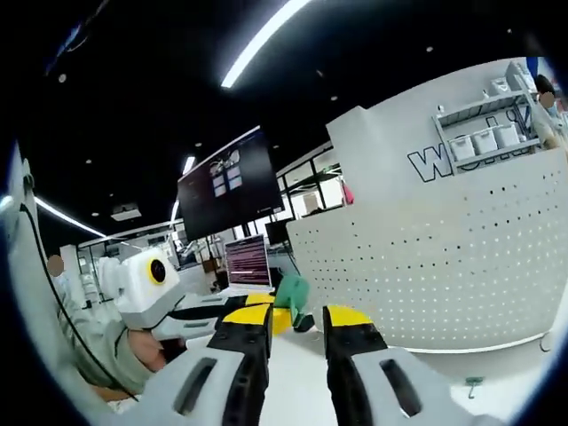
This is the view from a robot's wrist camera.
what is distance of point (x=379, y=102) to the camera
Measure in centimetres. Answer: 234.4
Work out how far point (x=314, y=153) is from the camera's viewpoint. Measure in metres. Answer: 4.048
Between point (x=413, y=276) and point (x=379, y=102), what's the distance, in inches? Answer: 119.4
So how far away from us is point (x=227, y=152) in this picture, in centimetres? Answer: 72.3
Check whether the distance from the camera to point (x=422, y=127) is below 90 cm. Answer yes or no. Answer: no
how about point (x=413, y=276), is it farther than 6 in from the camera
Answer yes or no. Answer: yes
